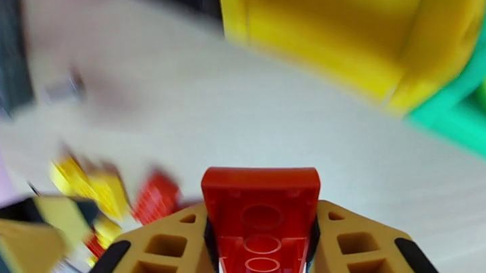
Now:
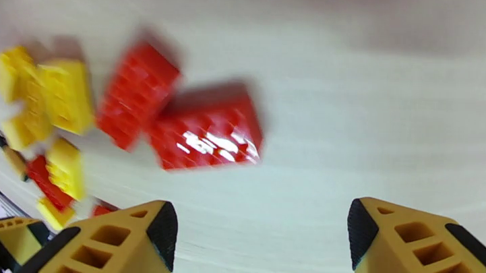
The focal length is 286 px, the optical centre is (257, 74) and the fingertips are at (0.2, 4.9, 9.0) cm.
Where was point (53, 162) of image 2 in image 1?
[100, 232]
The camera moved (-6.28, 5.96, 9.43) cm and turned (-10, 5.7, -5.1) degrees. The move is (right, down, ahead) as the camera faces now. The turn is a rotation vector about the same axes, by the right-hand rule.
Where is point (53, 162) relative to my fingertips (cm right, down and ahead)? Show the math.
Same point in image 1: (100, 232)
Lens distortion: too large to triangulate
Depth ~ 19.5 cm
Right of the camera ~ -18.6 cm
Down from the camera ~ 7.9 cm
Offset = (right, down, depth) - fingertips = (-18.6, 7.9, 19.5) - (0.2, 4.9, 9.0) = (-18.8, 3.0, 10.5) cm
Between the fingers? no
